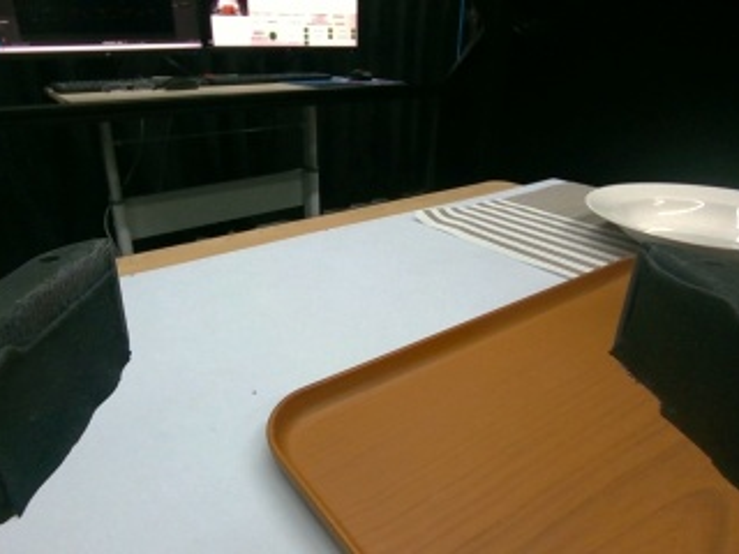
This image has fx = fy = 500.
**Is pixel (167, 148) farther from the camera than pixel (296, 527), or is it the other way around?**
Pixel (167, 148).

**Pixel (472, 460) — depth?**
Approximately 0.234 m.

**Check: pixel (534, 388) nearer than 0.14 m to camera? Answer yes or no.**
No.

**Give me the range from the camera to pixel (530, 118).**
Approximately 1.055 m.

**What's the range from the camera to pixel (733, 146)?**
Approximately 0.735 m.

